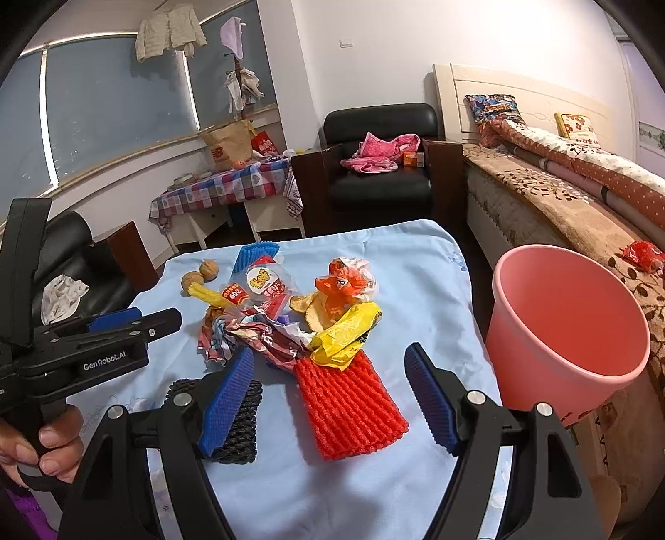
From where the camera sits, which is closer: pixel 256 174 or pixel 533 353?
pixel 533 353

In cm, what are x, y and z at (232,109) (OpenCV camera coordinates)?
(-76.1, -133.0, 153.9)

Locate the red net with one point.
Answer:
(349, 407)

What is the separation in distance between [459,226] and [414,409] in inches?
51.05

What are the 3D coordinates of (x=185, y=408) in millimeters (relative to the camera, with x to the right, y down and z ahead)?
(-46, 40, 64)

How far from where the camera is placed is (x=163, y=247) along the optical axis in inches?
71.93

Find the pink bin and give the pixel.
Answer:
[569, 327]

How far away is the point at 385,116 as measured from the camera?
1439mm

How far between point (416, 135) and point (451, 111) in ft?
1.26

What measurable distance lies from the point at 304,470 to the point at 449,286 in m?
0.24

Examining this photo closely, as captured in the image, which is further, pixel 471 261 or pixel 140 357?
pixel 471 261

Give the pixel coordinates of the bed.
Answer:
(561, 195)

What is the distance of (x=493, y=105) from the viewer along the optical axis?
3.665 feet

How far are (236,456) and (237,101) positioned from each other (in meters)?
2.10

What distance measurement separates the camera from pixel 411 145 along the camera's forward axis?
4.458 feet

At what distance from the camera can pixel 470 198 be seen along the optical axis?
1103 mm

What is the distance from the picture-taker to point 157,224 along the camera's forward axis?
1.73 meters

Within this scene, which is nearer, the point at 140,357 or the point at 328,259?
the point at 140,357

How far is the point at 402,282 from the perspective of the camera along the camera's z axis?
0.30 metres

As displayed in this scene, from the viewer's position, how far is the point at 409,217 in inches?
50.40
